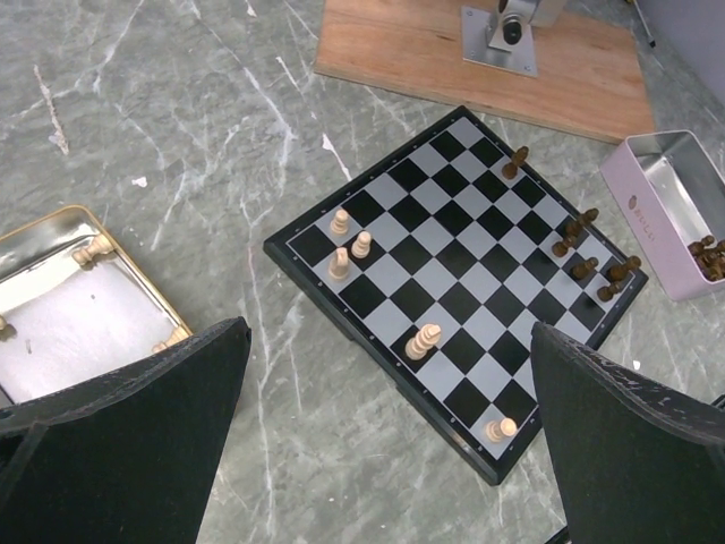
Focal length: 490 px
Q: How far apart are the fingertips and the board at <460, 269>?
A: Measured at the fingertips, my distance to the board at <460, 269> is 0.320 m.
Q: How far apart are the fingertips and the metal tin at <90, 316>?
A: Measured at the fingertips, my distance to the metal tin at <90, 316> is 0.328 m.
